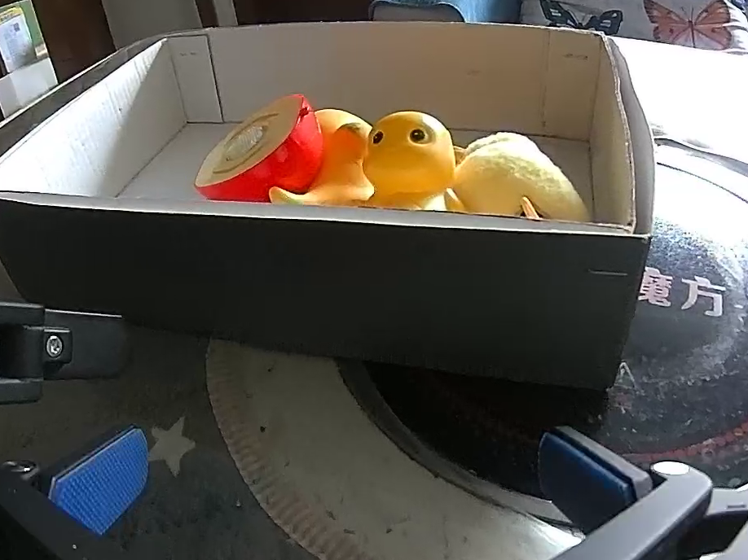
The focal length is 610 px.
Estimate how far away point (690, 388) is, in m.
0.200
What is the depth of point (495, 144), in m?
0.231
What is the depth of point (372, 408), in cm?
21.7
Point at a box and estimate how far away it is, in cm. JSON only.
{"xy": [96, 217], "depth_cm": 21.8}
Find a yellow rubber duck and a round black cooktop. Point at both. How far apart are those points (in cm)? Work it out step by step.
Yellow rubber duck: at (408, 166), depth ≈ 21.4 cm
Round black cooktop: at (725, 382), depth ≈ 19.8 cm
Difference across the image ≈ 14.7 cm
Depth difference = 21.4 - 19.8 = 1.6 cm
Total distance = sqrt(difference across the image^2 + depth difference^2) = sqrt(14.7^2 + 1.6^2) = 14.8 cm
